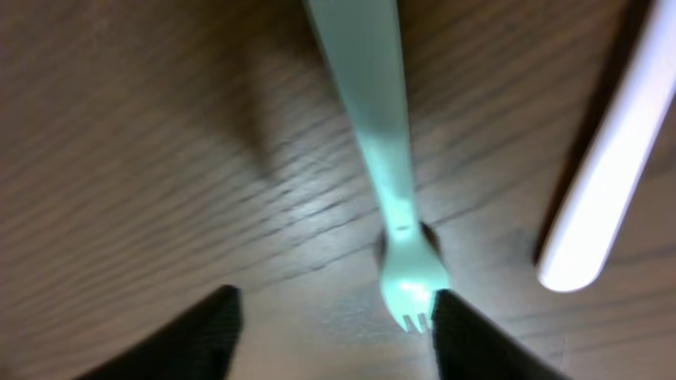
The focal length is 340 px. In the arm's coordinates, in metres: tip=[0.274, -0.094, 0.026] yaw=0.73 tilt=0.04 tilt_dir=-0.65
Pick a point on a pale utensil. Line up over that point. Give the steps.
Pale utensil: at (355, 22)
Where the gripper would land: (334, 232)
Error right in the picture ≈ 0.005 m
Error up in the picture ≈ 0.072 m
Picture right, in the arm's axes = (cos(yaw), sin(yaw)) = (cos(0.73), sin(0.73)) = (0.745, 0.667)
Picture up, in the arm's axes = (-sin(yaw), cos(yaw)) = (-0.667, 0.745)
Move = error right × picture right + error up × picture up = 0.005 × (0.745, 0.667) + 0.072 × (-0.667, 0.745) = (-0.044, 0.057) m
New position = tip + move = (0.274, -0.094) + (-0.044, 0.057) = (0.230, -0.037) m
Length of the move = √((-0.044)² + 0.057²) = 0.072 m
Already lined up (within 0.02 m)? 0.072 ≥ 0.02, so no
